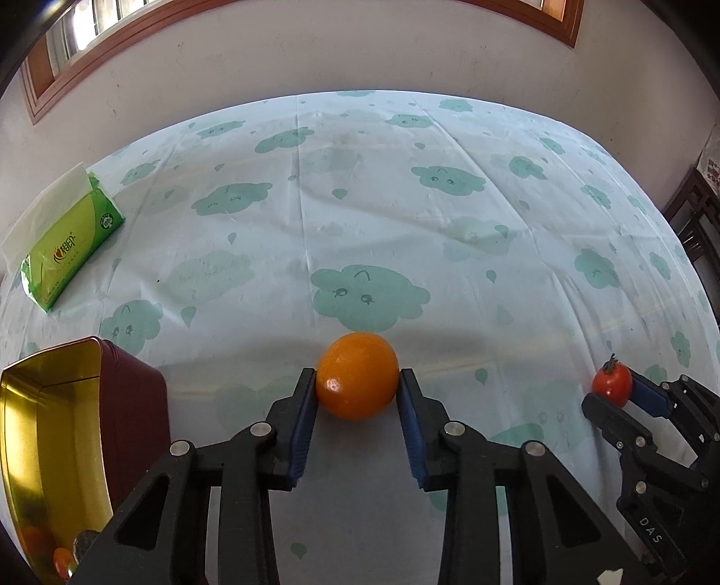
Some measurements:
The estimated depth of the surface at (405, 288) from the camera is 15.8 cm.
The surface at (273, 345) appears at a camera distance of 13.9 cm.
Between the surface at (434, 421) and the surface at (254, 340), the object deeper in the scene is the surface at (254, 340).
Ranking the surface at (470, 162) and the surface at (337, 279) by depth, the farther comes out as the surface at (470, 162).
